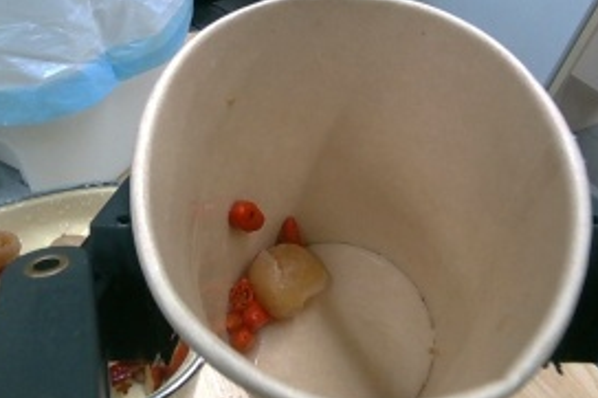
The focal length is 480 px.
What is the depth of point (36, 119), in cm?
32.2
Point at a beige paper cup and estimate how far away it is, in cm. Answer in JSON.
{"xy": [344, 111], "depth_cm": 12.1}
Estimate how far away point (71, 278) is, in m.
0.06
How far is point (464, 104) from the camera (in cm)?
9.5
